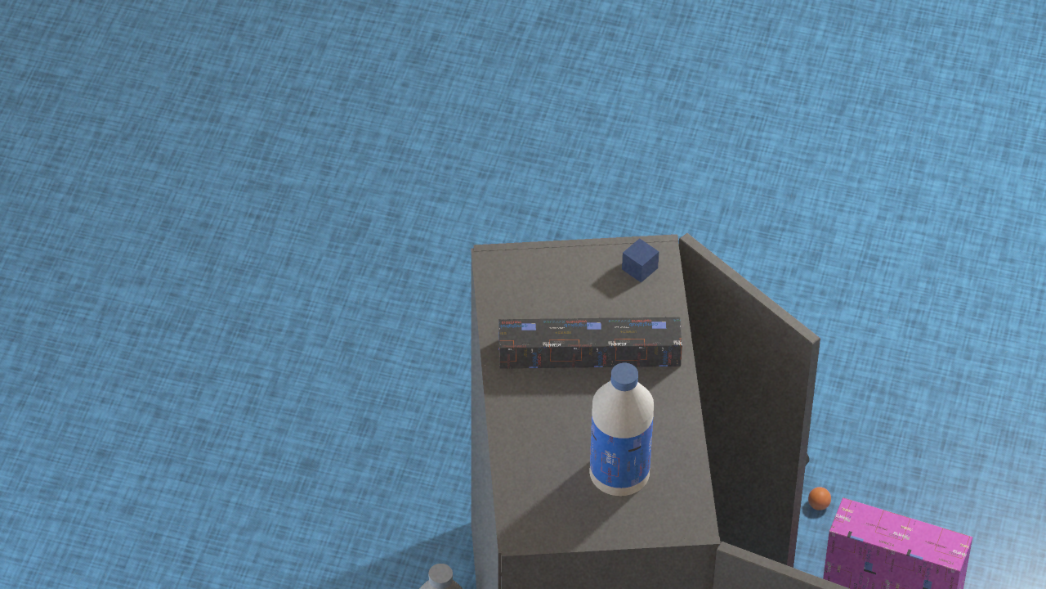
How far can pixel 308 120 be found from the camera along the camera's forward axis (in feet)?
17.139

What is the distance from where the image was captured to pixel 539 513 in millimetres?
4078

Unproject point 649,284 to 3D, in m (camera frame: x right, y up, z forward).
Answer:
(0.151, 0.012, 4.297)

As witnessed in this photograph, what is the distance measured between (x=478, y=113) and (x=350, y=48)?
9.06 inches

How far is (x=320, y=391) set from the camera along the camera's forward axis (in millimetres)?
4903

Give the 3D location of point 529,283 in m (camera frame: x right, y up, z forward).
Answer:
(0.008, 0.013, 4.296)

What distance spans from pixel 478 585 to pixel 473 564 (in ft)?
0.309

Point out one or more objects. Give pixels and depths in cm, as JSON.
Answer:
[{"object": "cube", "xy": [640, 260], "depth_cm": 428.0}, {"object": "box", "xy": [589, 342], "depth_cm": 418.8}]

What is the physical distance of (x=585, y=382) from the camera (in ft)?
13.779

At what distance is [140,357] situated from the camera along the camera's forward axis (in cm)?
493.8

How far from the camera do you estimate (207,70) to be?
528.6 cm

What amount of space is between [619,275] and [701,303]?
13.6 centimetres

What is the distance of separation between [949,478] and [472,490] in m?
0.660

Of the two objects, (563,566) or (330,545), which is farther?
(330,545)

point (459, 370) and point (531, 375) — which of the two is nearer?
point (531, 375)

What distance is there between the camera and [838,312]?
500.3 cm

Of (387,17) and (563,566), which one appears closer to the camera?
(563,566)

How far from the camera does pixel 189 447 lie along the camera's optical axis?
15.879ft
